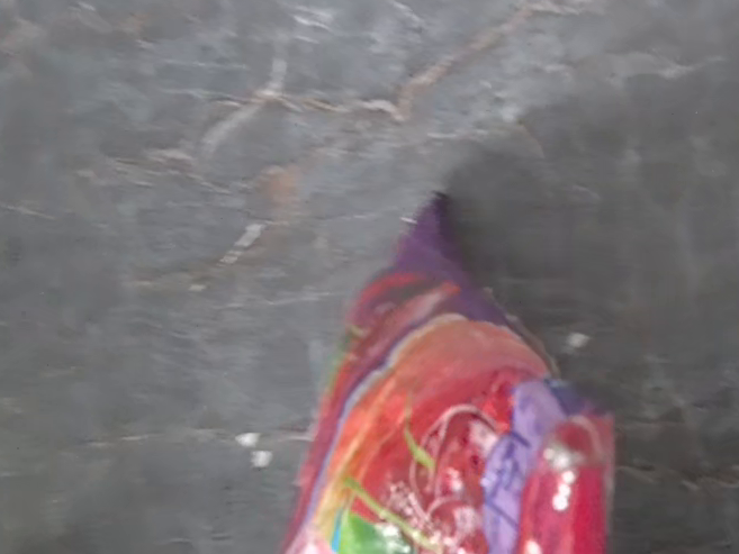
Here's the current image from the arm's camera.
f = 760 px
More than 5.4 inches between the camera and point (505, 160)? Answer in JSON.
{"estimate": true}
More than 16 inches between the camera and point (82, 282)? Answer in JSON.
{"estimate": false}
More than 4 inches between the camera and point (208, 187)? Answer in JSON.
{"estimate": true}
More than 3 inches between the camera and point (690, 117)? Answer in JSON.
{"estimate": true}
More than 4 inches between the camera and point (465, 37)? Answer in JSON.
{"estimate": true}
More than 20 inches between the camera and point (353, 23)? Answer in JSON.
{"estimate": false}
